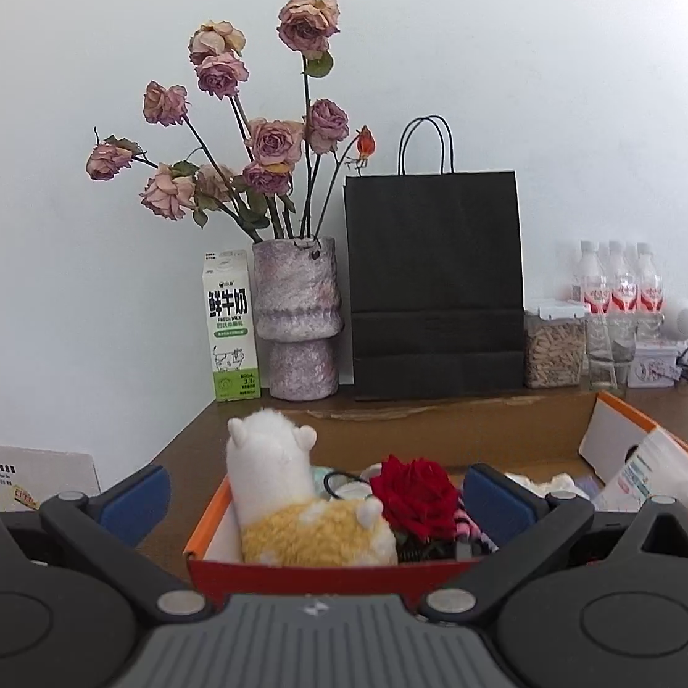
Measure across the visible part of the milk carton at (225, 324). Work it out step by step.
Real size ≈ 7.2 cm
Endpoints: (207, 326), (253, 322)
Size in the image = sqrt((253 - 207)^2 + (326 - 322)^2) = 46 px
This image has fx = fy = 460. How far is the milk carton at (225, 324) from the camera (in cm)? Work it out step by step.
Distance = focal length * real size / size in the image = 460 * 7.2 / 46 = 72.0 cm
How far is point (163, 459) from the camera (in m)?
0.510
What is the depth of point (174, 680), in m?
0.042
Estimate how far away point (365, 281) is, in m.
0.651
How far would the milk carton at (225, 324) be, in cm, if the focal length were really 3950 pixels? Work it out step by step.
Distance = focal length * real size / size in the image = 3950 * 7.2 / 46 = 618.3 cm
